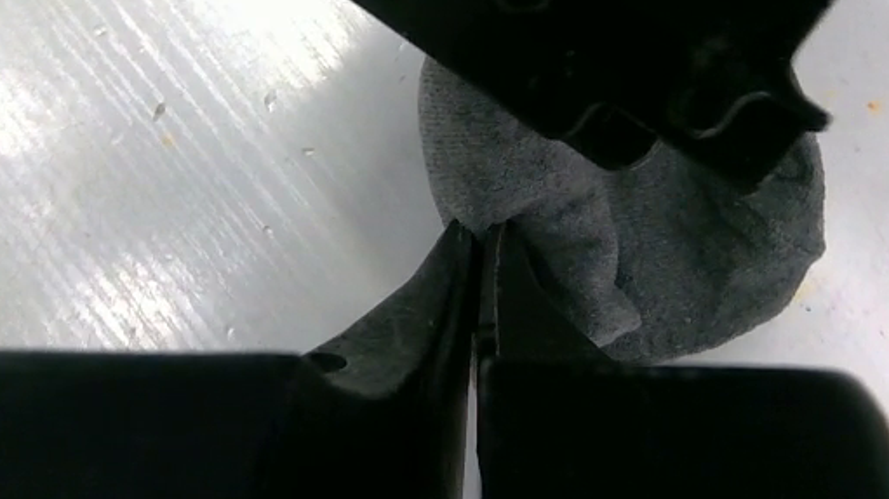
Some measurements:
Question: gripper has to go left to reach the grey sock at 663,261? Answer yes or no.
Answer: No

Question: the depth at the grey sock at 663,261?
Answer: 6.5 inches

